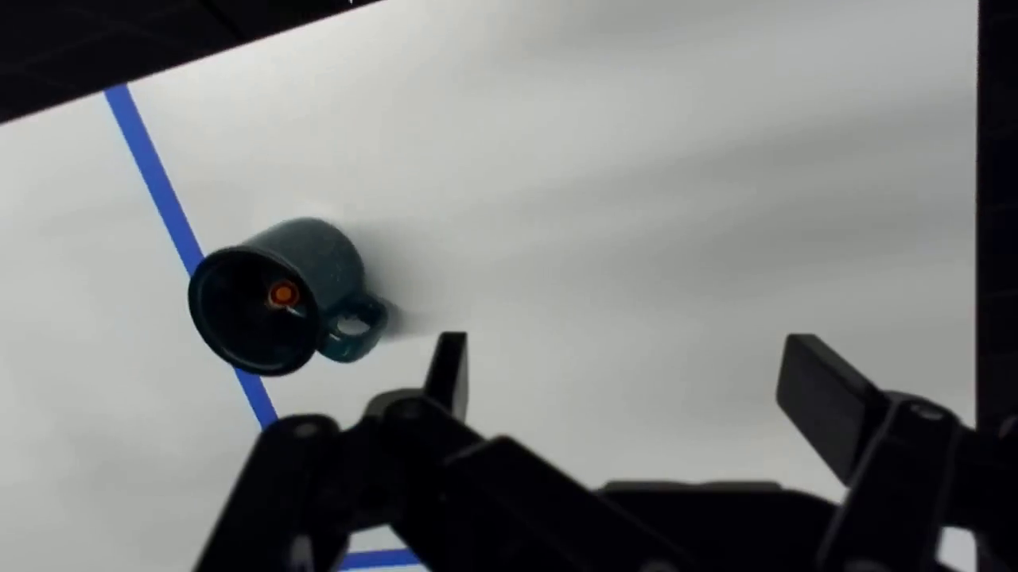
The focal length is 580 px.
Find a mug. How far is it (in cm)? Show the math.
Location: (277, 292)
Edge pixels: (255, 235), (309, 359)
Apparent size = √((309 − 255)² + (359 − 235)²) = 135 px
Actual size ≈ 9.9 cm
Depth = focal length × actual size ÷ apparent size = 580 × 9.9 ÷ 135 = 42.5 cm
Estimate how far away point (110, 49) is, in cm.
143.4
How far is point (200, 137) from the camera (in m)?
0.482
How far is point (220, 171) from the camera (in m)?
0.492
